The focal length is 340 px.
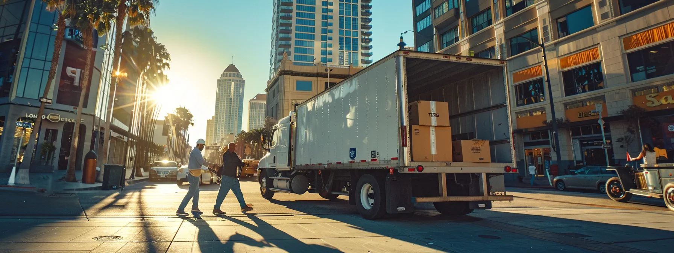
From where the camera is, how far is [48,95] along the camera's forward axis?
27.4 m

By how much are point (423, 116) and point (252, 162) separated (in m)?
22.8

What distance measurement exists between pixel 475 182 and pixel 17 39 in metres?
35.7

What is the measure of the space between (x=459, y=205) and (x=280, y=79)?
179 feet

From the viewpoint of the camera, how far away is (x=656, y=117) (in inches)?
857

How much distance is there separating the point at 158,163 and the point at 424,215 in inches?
892

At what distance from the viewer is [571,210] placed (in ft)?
31.2

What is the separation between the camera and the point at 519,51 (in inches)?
1251

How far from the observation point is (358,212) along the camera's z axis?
8.87 m

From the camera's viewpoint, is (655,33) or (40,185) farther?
(655,33)

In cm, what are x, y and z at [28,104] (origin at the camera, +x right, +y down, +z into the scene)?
(-2435, -170, 2700)

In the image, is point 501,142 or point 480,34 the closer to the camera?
point 501,142

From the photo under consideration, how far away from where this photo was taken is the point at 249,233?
5.73 m

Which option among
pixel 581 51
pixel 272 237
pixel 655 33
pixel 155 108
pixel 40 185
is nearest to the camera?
pixel 272 237

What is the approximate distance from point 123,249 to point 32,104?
103 feet

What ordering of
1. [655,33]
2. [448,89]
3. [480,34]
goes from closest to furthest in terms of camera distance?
[448,89]
[655,33]
[480,34]

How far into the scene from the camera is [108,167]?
48.5ft

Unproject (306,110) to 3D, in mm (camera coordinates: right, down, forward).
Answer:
(-1000, -528, 11312)

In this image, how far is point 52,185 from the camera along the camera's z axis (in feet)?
50.3

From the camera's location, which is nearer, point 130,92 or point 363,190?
point 363,190

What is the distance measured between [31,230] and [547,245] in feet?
26.4

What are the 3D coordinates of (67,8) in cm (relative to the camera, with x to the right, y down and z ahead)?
(-1483, -648, 1883)

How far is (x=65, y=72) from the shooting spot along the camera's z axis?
29141mm
